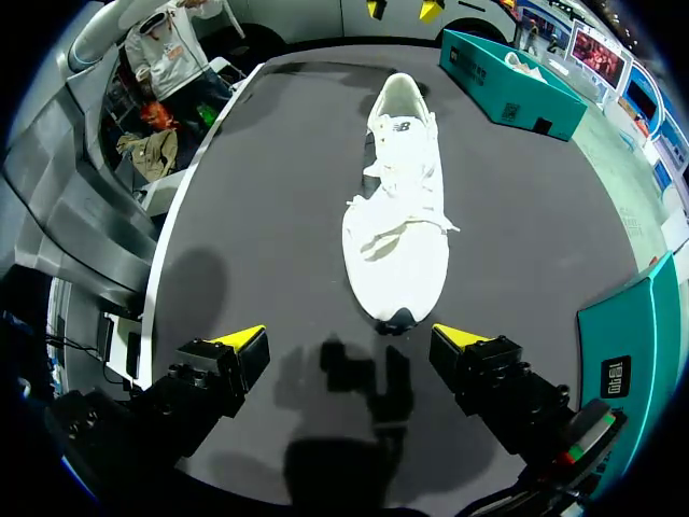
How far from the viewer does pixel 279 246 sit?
270 mm

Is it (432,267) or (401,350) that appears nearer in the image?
(432,267)

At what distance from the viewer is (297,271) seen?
9.96 inches

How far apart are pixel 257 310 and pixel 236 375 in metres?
0.177

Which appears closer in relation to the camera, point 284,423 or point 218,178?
point 284,423

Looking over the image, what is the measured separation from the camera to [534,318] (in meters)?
0.200

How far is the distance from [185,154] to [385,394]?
202.2 cm

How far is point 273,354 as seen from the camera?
213 mm

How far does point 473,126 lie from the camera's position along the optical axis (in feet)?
1.166

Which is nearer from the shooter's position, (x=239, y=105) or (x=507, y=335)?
(x=507, y=335)

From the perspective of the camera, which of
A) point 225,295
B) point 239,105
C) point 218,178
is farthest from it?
point 239,105

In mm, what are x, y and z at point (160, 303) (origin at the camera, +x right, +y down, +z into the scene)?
(-283, 83, 248)

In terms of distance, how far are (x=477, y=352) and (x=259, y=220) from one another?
0.289 m

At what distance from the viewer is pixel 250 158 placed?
1.156 ft

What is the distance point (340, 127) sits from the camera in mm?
365

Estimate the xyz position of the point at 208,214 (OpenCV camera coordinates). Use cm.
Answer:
(-22.1, -5.2, 30.7)

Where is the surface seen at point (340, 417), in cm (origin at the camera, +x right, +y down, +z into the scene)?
(-0.9, 16.7, 18.0)

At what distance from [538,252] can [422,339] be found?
0.682 feet

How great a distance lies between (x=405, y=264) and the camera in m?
0.167

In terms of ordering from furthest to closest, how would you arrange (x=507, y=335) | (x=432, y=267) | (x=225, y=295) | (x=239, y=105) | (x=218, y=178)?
(x=239, y=105) > (x=218, y=178) > (x=225, y=295) > (x=507, y=335) > (x=432, y=267)

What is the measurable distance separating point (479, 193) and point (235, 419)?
429mm

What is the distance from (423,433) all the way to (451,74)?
781 mm

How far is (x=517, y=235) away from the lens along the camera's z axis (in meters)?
0.250
